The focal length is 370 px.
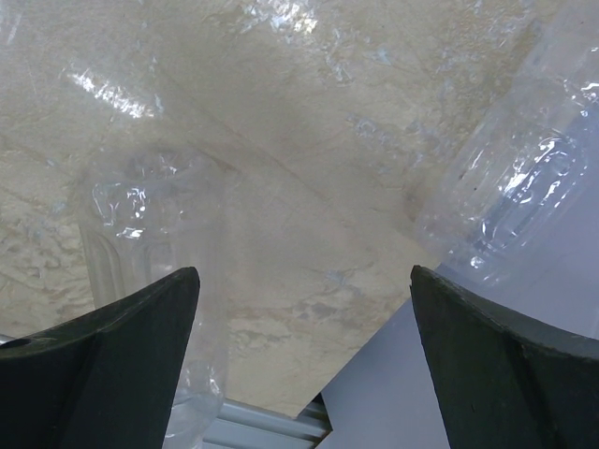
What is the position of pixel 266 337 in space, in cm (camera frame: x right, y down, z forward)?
(-2.9, 7.7, 26.5)

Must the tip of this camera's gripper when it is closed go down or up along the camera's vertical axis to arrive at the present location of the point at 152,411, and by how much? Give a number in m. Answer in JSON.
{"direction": "down", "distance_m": 0.034}

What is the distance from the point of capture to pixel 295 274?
0.244 meters

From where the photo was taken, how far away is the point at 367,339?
0.943ft

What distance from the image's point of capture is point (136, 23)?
0.161m

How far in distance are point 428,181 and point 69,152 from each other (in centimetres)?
20.0

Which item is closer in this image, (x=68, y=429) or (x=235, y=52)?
(x=68, y=429)

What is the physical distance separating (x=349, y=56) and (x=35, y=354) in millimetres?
179

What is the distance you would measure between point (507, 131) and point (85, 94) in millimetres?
230

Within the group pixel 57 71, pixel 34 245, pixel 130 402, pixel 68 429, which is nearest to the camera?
pixel 68 429

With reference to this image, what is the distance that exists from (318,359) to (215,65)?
0.218 m

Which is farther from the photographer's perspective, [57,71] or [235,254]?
[235,254]

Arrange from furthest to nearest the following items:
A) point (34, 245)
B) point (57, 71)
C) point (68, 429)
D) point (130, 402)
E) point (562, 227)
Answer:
point (562, 227) → point (34, 245) → point (57, 71) → point (130, 402) → point (68, 429)

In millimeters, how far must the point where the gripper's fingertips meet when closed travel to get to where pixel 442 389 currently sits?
65

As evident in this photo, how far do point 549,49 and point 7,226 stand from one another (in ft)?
1.022

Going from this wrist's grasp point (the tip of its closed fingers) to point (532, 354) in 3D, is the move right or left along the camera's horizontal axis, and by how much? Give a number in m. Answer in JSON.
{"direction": "right", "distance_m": 0.044}

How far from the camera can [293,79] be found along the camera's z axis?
0.611ft

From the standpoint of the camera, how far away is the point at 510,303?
0.242m

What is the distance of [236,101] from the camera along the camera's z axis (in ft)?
0.609

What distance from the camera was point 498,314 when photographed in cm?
9.3

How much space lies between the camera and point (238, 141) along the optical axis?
19.5cm

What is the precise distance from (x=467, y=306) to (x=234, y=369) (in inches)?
8.50

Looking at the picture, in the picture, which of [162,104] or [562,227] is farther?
[562,227]

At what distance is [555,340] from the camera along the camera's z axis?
0.241 feet

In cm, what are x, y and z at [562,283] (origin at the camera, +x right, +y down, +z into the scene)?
(15.6, 3.3, 22.2)

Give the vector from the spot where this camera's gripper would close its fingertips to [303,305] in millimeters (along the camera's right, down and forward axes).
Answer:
(-1, 35, 108)

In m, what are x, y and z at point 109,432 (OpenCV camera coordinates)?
(-0.045, 0.046, 0.083)
